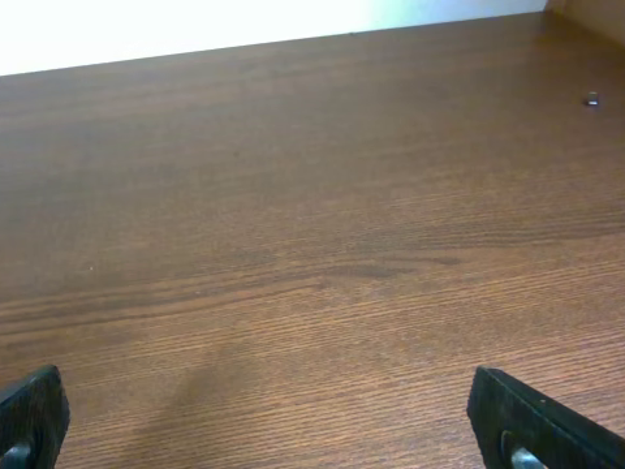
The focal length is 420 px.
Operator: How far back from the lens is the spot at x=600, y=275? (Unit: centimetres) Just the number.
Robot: 30.3
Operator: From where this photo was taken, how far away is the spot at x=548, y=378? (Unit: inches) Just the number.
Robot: 9.8
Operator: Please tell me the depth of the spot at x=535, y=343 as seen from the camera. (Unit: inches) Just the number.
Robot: 10.4
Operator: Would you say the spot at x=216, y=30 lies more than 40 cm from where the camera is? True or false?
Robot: True.
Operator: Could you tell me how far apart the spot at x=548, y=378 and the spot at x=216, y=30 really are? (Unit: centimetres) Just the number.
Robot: 52.7
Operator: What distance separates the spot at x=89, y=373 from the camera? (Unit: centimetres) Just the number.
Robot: 23.5
